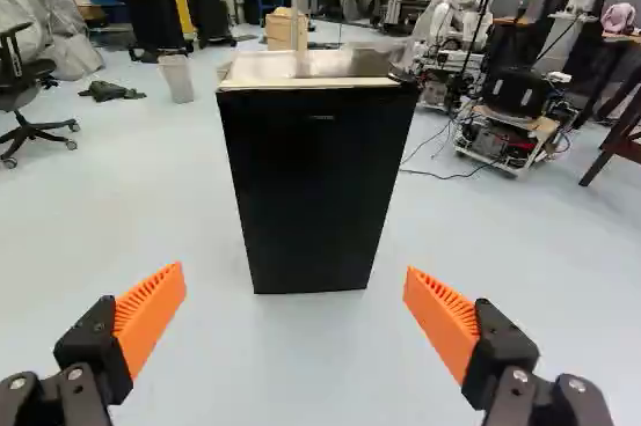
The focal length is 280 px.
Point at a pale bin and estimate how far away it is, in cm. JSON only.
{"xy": [175, 79], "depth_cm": 259.8}
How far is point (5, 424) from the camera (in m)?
0.081
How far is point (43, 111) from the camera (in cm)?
259.8
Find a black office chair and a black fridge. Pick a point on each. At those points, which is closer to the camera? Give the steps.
Black office chair: pixel (19, 96), depth ≈ 171.4 cm
Black fridge: pixel (315, 188), depth ≈ 77.1 cm
Compare the depths: 77.1 < 171.4
Closer: black fridge
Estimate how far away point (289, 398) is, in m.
0.825
